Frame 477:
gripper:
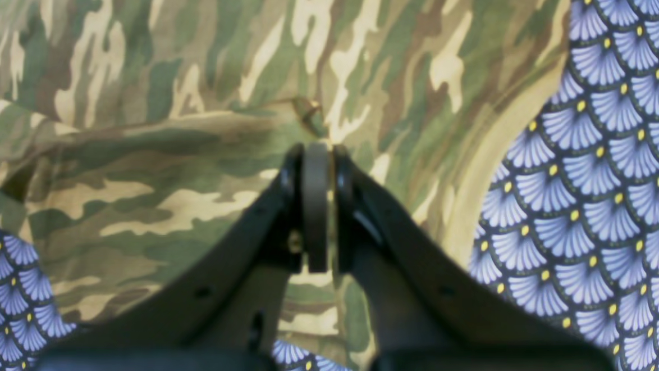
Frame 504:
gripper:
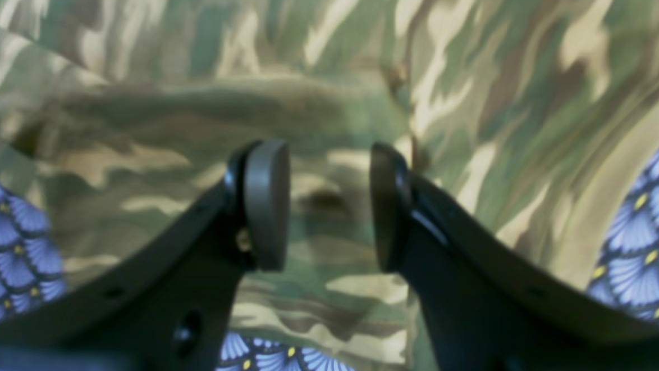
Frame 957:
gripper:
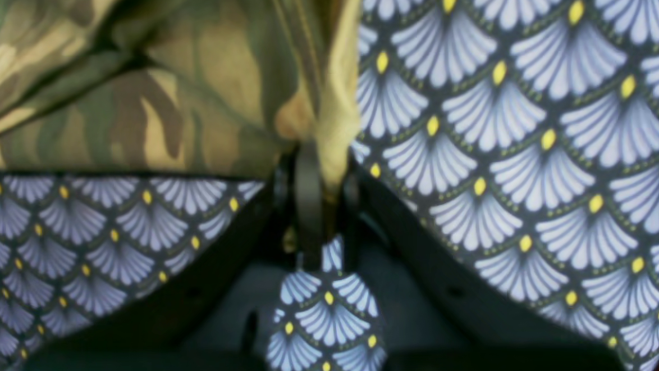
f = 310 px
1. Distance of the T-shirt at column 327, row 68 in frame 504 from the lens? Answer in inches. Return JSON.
{"estimate_in": 6.0}
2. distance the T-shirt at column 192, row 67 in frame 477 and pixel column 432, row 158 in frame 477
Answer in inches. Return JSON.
{"estimate_in": 6.3}
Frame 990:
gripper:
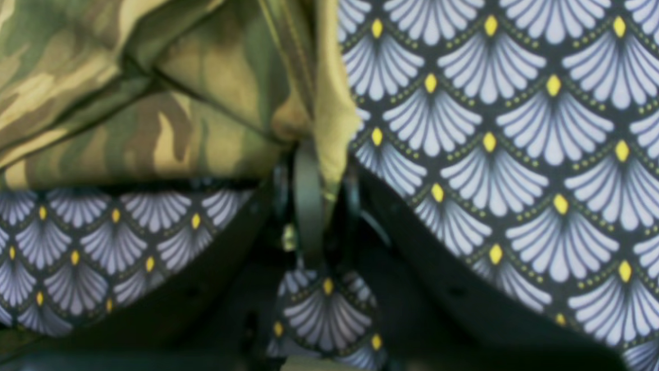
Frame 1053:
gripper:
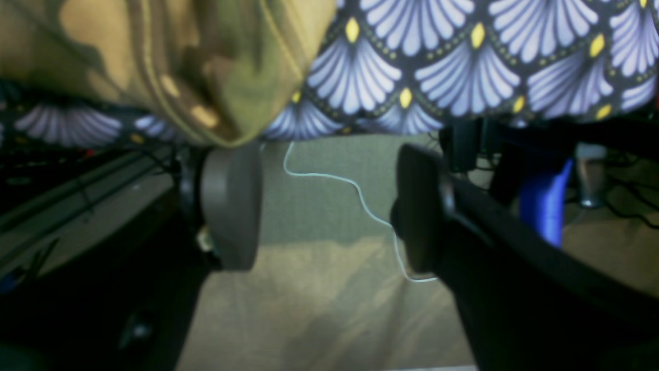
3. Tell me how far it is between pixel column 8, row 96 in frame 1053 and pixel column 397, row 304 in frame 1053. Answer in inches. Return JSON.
{"estimate_in": 44.5}
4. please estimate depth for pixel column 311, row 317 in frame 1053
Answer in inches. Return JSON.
{"estimate_in": 42.0}
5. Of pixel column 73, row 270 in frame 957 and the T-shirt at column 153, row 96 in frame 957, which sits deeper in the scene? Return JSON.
{"estimate": "pixel column 73, row 270 in frame 957"}
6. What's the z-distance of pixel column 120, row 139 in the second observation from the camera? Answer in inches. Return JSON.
{"estimate_in": 6.4}
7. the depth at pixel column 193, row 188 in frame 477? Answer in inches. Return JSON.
{"estimate_in": 7.8}
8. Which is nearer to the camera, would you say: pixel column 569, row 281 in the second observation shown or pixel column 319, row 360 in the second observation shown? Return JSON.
{"estimate": "pixel column 569, row 281 in the second observation shown"}
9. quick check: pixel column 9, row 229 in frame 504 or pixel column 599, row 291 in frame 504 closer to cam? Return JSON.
{"estimate": "pixel column 599, row 291 in frame 504"}
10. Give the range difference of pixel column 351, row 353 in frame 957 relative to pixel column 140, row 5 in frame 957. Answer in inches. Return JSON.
{"estimate_in": 1.8}
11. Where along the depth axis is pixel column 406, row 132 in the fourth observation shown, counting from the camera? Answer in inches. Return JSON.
{"estimate_in": 4.2}
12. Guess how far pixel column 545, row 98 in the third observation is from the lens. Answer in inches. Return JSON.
{"estimate_in": 4.1}
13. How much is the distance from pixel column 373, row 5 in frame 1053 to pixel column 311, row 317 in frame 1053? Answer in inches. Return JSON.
{"estimate_in": 43.4}
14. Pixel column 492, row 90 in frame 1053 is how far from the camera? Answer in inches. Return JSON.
{"estimate_in": 4.1}
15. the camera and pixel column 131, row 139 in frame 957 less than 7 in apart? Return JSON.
{"estimate": true}
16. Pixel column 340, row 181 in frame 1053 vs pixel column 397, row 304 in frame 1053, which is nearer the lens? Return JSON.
{"estimate": "pixel column 340, row 181 in frame 1053"}
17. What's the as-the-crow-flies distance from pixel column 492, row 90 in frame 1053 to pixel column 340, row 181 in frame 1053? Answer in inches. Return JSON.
{"estimate_in": 30.9}
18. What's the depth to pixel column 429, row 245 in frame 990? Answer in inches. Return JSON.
{"estimate_in": 2.8}
